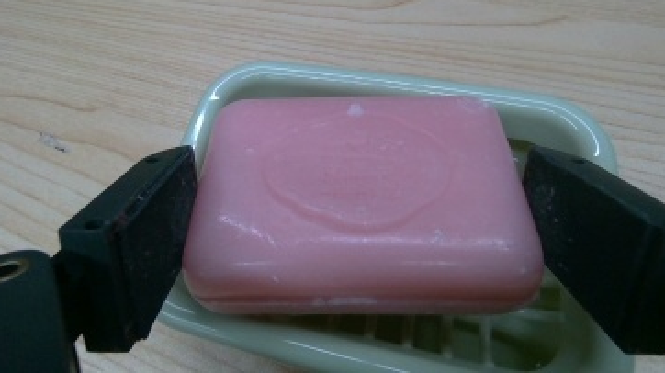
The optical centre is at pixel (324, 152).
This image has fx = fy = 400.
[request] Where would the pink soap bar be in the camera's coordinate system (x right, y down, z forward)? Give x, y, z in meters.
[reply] (0.007, 0.012, 0.076)
